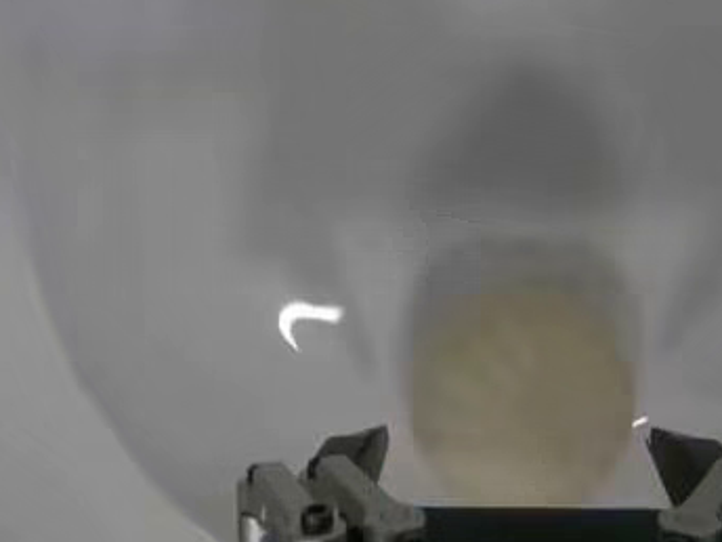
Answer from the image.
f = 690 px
The camera is separated from pixel <208, 15> by 242mm.
Measured from the camera, pixel <78, 217> is 254mm away.
Looking through the camera, the baozi at pixel <517, 393> is about 257mm away.
